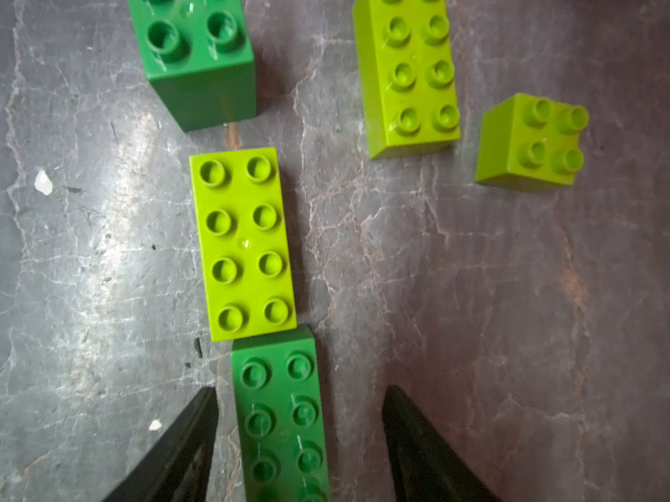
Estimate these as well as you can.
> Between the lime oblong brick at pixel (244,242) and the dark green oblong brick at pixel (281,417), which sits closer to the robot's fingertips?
The dark green oblong brick
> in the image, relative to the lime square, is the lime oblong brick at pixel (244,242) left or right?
Left
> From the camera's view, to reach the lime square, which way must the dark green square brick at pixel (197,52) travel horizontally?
Right
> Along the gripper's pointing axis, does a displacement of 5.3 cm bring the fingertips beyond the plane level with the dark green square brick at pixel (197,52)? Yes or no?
Yes
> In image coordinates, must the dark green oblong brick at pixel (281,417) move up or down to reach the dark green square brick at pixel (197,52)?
Up
